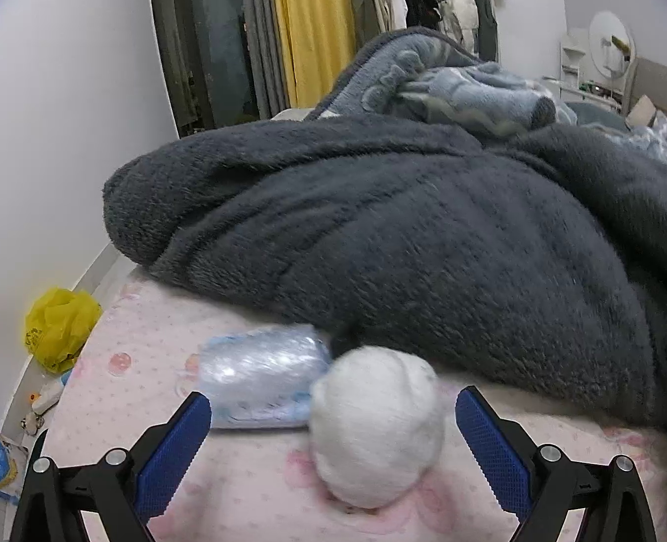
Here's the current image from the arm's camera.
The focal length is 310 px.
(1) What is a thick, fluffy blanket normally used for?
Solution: Keeping warm in bed
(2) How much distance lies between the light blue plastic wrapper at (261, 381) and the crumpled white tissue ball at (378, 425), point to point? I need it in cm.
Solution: 6.0 centimetres
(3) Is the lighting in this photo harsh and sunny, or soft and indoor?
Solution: Soft and indoor
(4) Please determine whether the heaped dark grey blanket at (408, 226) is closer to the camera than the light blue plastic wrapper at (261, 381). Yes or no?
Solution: No
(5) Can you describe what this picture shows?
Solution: A two-fingered gripper with blue pads reaches toward a fuzzy white ball and a shiny pale blue packet on a pink patterned bed, with a large dark grey blanket heaped behind them.
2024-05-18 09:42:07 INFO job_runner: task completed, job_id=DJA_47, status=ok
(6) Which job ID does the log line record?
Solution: The log line records the job ID DJA_47.
